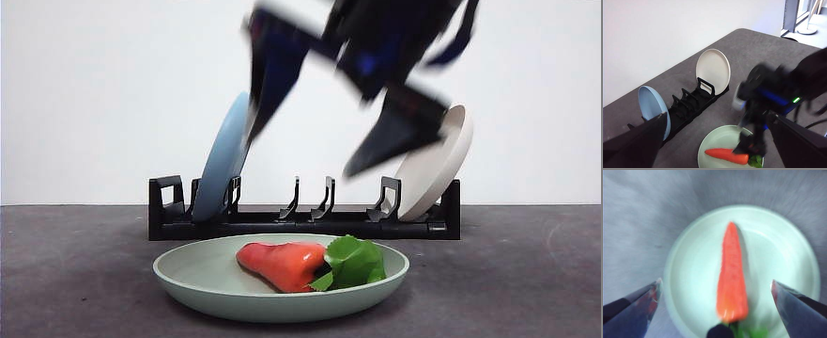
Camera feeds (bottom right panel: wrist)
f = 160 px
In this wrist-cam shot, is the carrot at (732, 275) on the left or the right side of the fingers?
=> right
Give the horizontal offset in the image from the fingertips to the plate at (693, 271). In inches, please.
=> 1.5 to the left
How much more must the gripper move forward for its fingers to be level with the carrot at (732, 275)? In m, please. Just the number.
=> 0.058
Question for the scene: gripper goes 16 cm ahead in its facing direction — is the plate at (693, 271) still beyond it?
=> no
